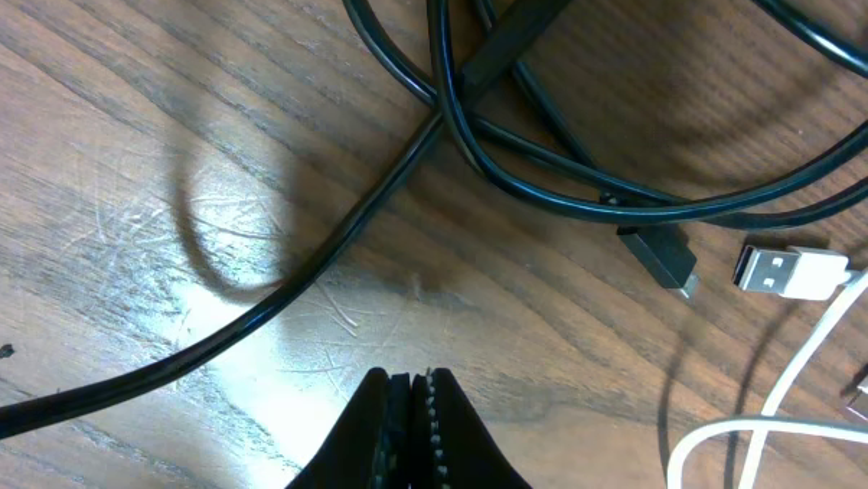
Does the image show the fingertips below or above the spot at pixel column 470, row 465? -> above
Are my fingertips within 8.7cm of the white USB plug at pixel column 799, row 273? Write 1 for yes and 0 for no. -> 0
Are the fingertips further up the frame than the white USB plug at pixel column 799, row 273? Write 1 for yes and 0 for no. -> 0
